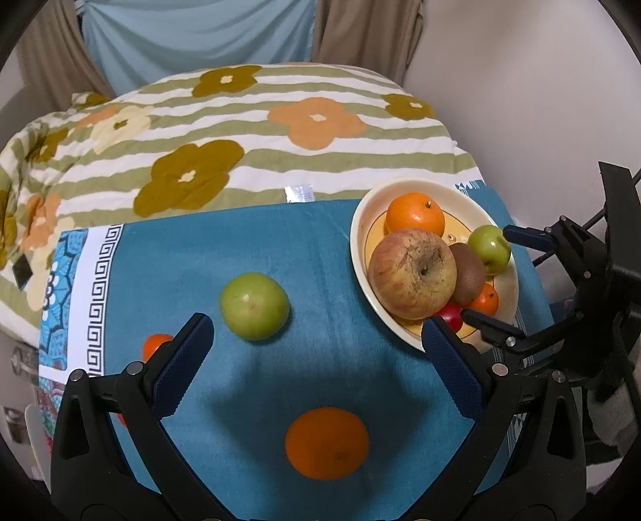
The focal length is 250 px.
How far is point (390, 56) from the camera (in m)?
1.028
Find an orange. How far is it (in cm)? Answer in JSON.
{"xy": [328, 440], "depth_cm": 11.7}
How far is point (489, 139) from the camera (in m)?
0.716
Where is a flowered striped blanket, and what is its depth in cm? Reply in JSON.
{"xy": [228, 136], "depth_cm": 58.4}
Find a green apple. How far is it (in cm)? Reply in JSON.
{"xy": [254, 306], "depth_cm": 15.9}
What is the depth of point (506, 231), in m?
0.186
